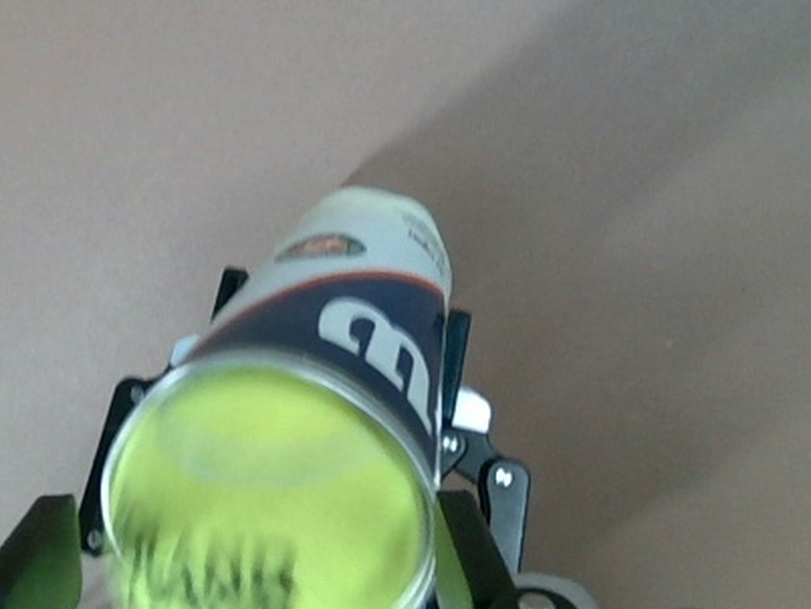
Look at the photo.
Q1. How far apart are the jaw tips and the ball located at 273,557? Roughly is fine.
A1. 0.04 metres

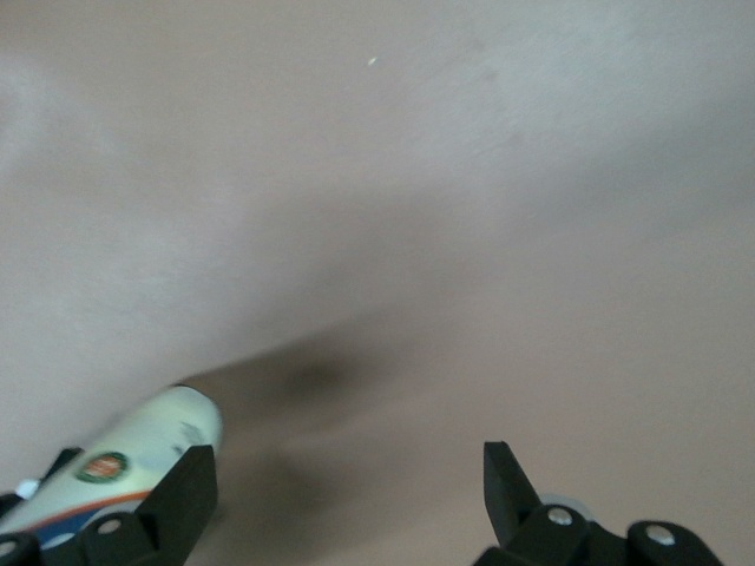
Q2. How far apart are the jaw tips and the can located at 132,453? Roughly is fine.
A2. 0.21 metres

